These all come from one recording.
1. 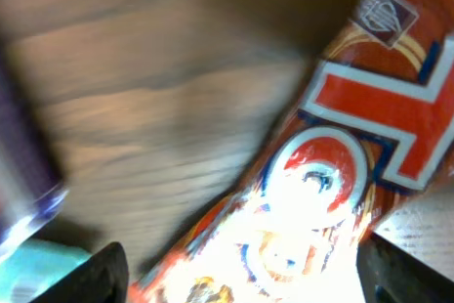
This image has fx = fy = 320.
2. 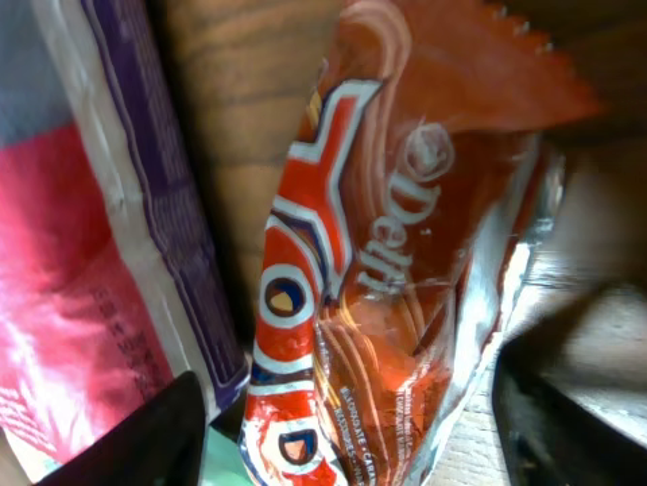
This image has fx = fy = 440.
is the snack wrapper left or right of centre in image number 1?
right
